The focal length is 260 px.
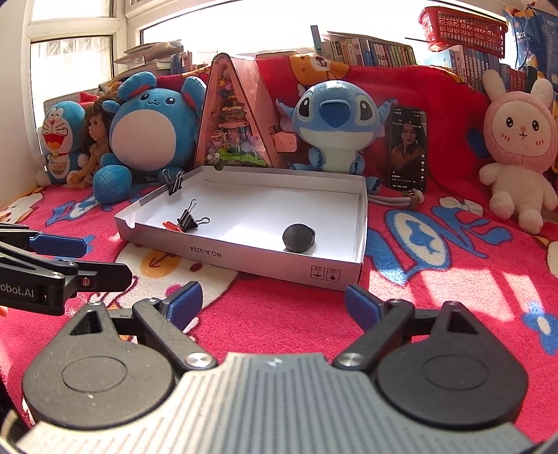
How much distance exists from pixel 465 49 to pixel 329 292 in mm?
553

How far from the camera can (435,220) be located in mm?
325

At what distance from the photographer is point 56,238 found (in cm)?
15.6

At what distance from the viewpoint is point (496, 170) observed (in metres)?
0.337

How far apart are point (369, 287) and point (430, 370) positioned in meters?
0.192

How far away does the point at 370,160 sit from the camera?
45.5 centimetres

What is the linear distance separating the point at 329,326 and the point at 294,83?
0.450m

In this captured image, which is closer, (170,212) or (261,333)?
(261,333)

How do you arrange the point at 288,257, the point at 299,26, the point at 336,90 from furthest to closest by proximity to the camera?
the point at 299,26, the point at 336,90, the point at 288,257

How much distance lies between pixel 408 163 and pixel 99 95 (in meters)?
0.869

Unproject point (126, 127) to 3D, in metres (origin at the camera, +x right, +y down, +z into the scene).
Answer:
(-0.290, -0.183, 0.421)

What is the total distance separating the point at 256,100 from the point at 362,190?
0.777ft

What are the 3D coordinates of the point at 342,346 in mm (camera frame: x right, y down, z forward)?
(51, 93, 175)

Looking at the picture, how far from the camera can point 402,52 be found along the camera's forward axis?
0.419m

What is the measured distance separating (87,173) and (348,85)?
0.631m

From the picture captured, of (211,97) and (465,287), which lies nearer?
(465,287)

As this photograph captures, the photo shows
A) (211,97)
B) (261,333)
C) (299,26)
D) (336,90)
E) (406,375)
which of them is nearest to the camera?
(406,375)

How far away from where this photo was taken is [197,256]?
0.262m

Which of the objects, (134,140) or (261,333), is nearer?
(261,333)

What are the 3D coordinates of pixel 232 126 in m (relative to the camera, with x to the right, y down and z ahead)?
(-0.078, -0.171, 0.444)

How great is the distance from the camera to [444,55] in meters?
0.373

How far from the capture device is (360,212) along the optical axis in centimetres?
33.5

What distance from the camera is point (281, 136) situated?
1.446 feet
